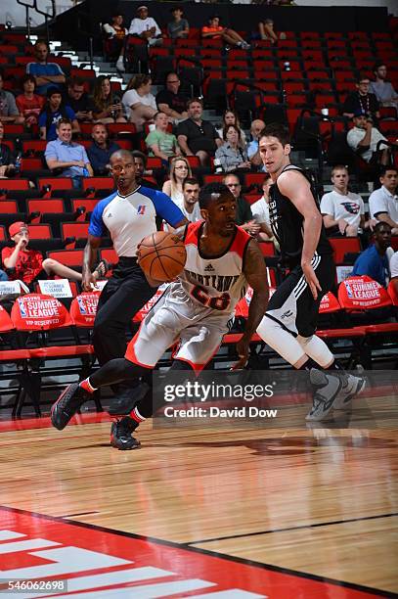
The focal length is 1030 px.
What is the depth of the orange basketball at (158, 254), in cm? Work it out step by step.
Opposite edges: (161, 231), (161, 284)
Real span ≈ 26.2 cm
Apparent span = 284 − 231 = 53 px
Depth = focal length × real span ÷ apparent span = 1030 × 26.2 ÷ 53 = 509.2 cm
